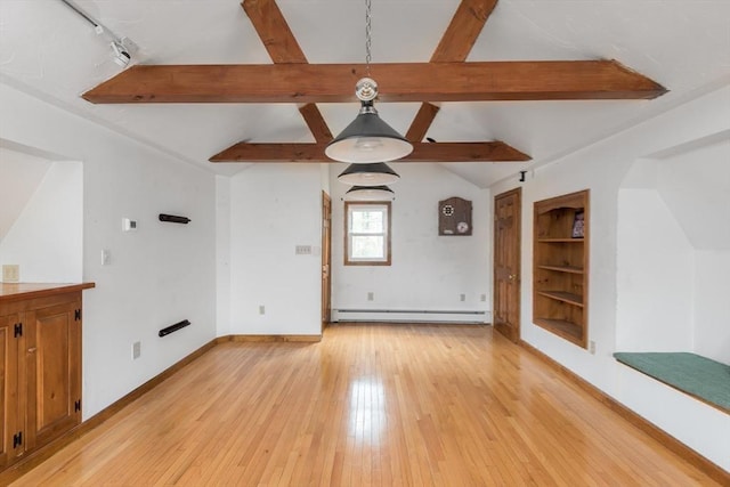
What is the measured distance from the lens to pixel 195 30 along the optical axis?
7.72 ft

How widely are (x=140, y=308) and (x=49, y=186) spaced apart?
1.28 m

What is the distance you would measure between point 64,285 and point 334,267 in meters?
4.21

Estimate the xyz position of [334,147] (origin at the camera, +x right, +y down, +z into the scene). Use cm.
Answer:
(-15, -47, 177)

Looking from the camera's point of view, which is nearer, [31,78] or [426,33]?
[31,78]

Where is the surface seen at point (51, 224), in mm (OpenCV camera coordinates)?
(-2303, -143, 2676)

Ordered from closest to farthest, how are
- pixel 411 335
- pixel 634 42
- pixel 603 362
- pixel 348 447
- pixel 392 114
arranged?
1. pixel 634 42
2. pixel 348 447
3. pixel 603 362
4. pixel 392 114
5. pixel 411 335

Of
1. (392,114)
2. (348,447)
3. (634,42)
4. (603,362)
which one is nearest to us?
(634,42)

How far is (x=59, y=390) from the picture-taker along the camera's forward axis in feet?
8.18

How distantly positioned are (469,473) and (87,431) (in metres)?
2.76

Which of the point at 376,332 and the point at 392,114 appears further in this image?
the point at 376,332

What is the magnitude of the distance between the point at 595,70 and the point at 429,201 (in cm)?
405

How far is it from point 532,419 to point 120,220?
3788 millimetres

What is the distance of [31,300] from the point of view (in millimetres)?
2275

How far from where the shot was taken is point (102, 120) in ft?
9.13

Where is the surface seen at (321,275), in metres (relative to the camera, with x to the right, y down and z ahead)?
(-0.63, 0.46, 5.24)

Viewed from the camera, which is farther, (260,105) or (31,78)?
(260,105)

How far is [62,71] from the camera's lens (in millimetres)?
2182

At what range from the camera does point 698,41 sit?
1893 mm

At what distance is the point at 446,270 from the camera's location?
6344 mm

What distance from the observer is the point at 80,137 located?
267 cm

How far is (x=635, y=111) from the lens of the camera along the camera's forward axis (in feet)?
8.75

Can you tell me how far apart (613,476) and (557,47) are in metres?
2.73
